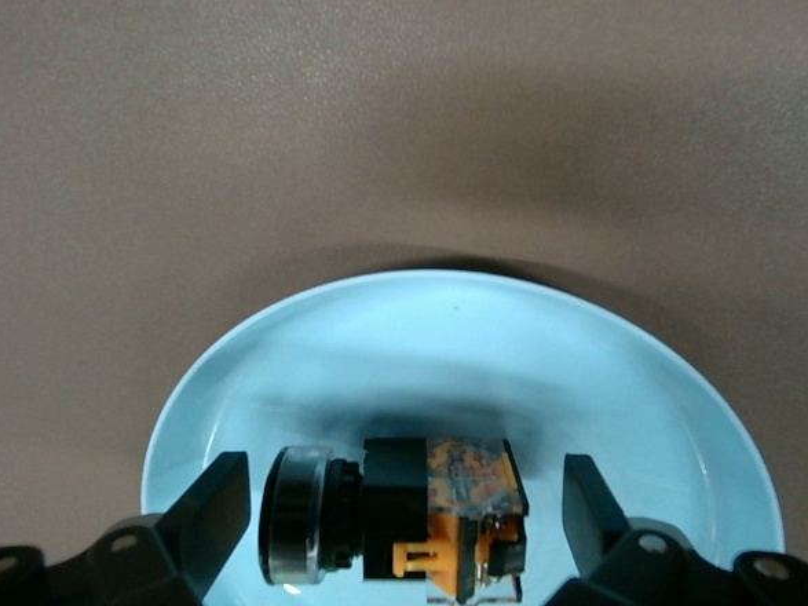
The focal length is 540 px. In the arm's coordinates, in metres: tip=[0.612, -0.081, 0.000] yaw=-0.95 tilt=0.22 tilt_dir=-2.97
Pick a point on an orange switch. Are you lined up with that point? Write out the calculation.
Orange switch: pixel (441, 510)
Going straight down, the gripper lands at: (405, 483)
Offset right in the picture ≈ 0.013 m
Offset up in the picture ≈ 0.017 m (measured parallel to the ground, though from here the point appears below the landing spot)
Picture right, in the arm's axes = (cos(yaw), sin(yaw)) = (cos(-0.95), sin(-0.95)) = (0.582, -0.813)
Picture up, in the arm's axes = (-sin(yaw), cos(yaw)) = (0.813, 0.582)
Move = offset right * picture right + offset up * picture up = 0.013 * (0.582, -0.813) + 0.017 * (0.813, 0.582) = (0.021, -0.001) m
New position = tip + move = (0.612, -0.081) + (0.021, -0.001) = (0.633, -0.082) m
Length of the move = sqrt(0.021^2 + (-0.001)^2) = 0.021 m
Lined up (within 0.02 m)? 0.021 >= 0.02, so no
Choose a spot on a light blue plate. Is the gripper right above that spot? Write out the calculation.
Light blue plate: pixel (449, 331)
Going straight down, the gripper lands at: (405, 483)
Offset right in the picture ≈ 0.014 m
Offset up in the picture ≈ 0.053 m
Picture right, in the arm's axes = (cos(yaw), sin(yaw)) = (cos(-0.95), sin(-0.95)) = (0.582, -0.813)
Picture up, in the arm's axes = (-sin(yaw), cos(yaw)) = (0.813, 0.582)
Move = offset right * picture right + offset up * picture up = 0.014 * (0.582, -0.813) + 0.053 * (0.813, 0.582) = (0.051, 0.019) m
New position = tip + move = (0.612, -0.081) + (0.051, 0.019) = (0.663, -0.062) m
Length of the move = sqrt(0.051^2 + 0.019^2) = 0.054 m
Lined up (within 0.02 m)? 0.054 >= 0.02, so no
